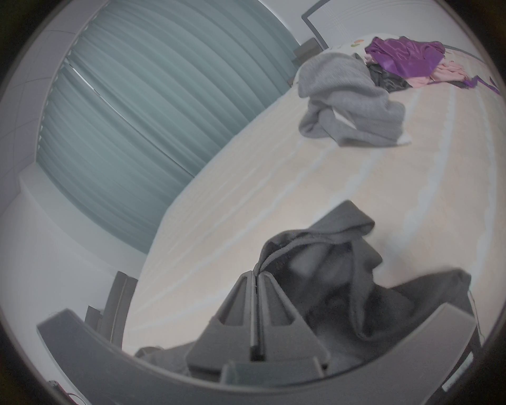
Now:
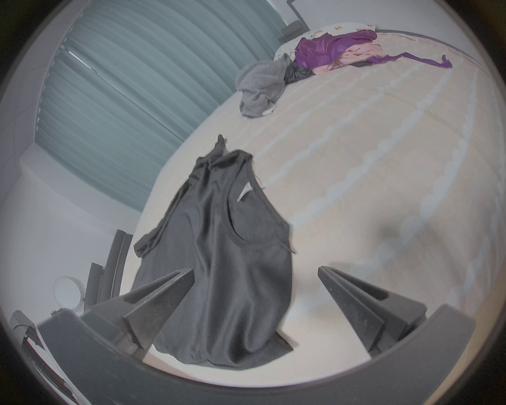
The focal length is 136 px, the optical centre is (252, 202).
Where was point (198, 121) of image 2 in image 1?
[209, 152]
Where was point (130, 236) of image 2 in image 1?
[134, 279]
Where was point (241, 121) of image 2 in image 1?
[321, 151]
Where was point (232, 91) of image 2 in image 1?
[248, 119]
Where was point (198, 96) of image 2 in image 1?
[208, 125]
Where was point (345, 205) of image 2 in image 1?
out of view
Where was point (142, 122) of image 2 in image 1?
[146, 154]
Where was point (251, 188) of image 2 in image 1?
out of view
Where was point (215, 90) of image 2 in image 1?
[229, 118]
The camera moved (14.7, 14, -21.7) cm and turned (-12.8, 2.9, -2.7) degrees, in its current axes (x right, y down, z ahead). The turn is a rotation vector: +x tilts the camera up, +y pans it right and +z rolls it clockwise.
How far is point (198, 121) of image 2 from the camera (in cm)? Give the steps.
Same point in image 1: (209, 152)
Lens distortion: too large to triangulate
Estimated depth ≈ 131.0 cm
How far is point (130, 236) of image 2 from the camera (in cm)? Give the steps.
Same point in image 1: (134, 279)
Lens distortion: too large to triangulate
Estimated depth ≈ 172.5 cm
